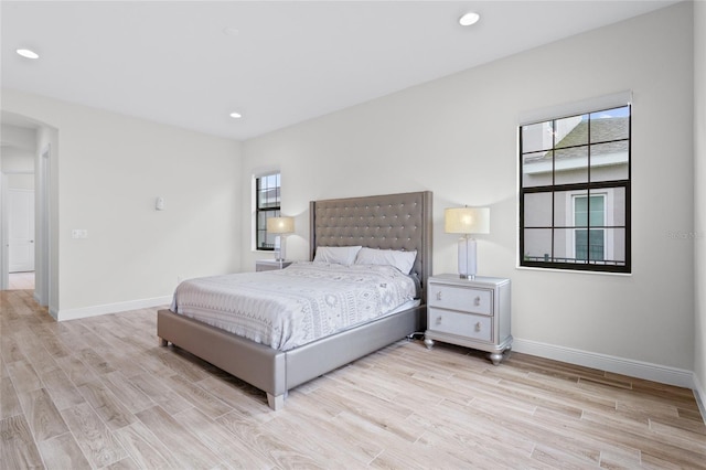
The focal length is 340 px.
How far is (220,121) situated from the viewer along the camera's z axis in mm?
5137

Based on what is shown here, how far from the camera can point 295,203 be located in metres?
5.30

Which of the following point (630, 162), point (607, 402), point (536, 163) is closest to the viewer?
point (607, 402)

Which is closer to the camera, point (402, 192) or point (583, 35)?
point (583, 35)

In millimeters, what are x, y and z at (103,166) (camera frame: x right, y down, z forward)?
(-3383, -933, 4605)

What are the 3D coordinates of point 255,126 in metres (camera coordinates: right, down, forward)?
(-1.54, -1.72, 5.38)

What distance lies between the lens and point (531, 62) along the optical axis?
3.12 metres

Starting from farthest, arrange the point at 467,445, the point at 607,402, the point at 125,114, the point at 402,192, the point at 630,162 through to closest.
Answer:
1. the point at 125,114
2. the point at 402,192
3. the point at 630,162
4. the point at 607,402
5. the point at 467,445

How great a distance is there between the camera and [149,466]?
1.64m

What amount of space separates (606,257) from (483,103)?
1884 millimetres

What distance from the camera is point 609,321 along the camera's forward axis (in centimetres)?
273

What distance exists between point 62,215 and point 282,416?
410 cm

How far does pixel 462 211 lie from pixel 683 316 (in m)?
1.73

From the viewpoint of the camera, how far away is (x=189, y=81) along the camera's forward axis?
12.2 feet

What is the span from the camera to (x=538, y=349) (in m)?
3.07

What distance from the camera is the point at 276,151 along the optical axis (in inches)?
220

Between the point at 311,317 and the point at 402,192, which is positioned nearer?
the point at 311,317

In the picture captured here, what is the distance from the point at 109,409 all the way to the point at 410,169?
3.40 meters

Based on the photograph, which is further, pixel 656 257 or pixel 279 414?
pixel 656 257

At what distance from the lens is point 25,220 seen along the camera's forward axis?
859 centimetres

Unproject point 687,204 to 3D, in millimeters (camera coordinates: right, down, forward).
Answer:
(2386, -216, 2424)

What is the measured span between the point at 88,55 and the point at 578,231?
527cm

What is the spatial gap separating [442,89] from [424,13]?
1163 millimetres
